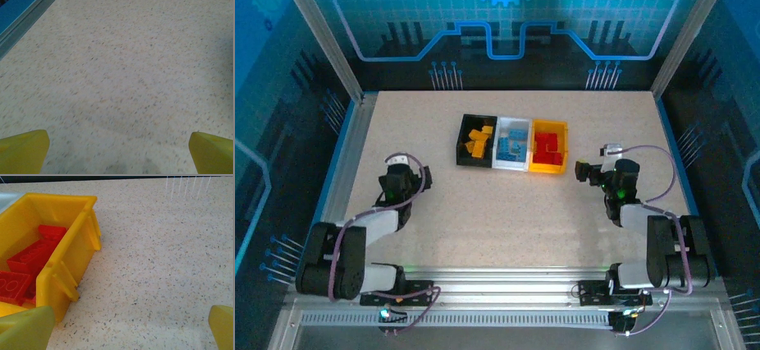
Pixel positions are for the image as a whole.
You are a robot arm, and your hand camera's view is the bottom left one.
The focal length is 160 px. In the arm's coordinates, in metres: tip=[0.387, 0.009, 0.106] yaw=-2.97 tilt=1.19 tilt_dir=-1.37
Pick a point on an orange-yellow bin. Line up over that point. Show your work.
Orange-yellow bin: pixel (72, 258)
Spot straight below the gripper: (136, 348)
Gap right in the picture ≈ -0.072 m
Gap up in the picture ≈ 0.084 m
Picture right, in the arm's axes = (cos(yaw), sin(yaw)) = (cos(-2.97), sin(-2.97)) = (-0.985, -0.171)
Picture up, in the arm's axes = (-sin(yaw), cos(yaw)) = (0.171, -0.985)
Move = gap right × picture right + gap up × picture up = -0.072 × (-0.985, -0.171) + 0.084 × (0.171, -0.985) = (0.085, -0.070) m
Goal = tip + move = (0.387, 0.009) + (0.085, -0.070) = (0.472, -0.061) m
Length of the move = √(0.085² + (-0.070)²) = 0.110 m
Lined up before moving (within 0.02 m)? 0.110 ≥ 0.02, so no
